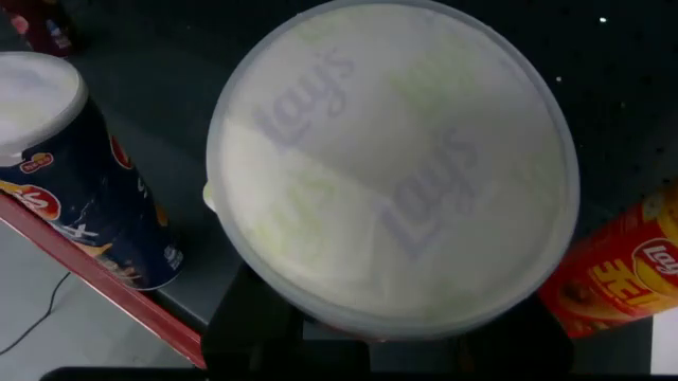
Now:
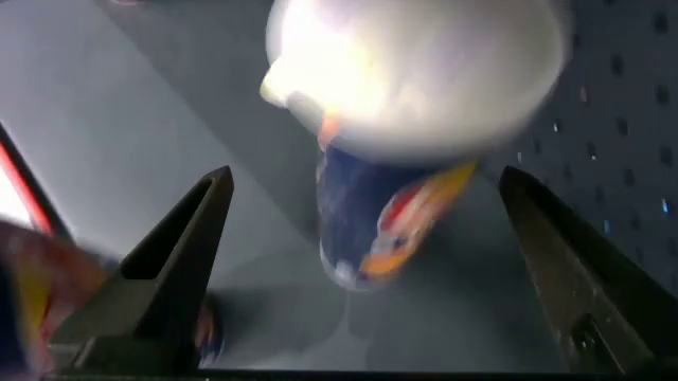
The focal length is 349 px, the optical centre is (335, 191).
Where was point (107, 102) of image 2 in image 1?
hidden
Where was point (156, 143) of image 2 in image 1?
hidden
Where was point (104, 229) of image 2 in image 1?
hidden
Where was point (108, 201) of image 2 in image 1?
hidden
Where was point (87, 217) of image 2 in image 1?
hidden
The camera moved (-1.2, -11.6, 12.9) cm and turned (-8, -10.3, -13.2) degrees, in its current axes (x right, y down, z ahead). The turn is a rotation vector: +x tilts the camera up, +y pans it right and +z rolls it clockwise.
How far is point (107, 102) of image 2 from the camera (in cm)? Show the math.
In image 1: hidden, so can't triangulate
Depth ~ 32.1 cm
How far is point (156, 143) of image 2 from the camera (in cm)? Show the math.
In image 1: hidden, so can't triangulate
Depth ~ 29.9 cm
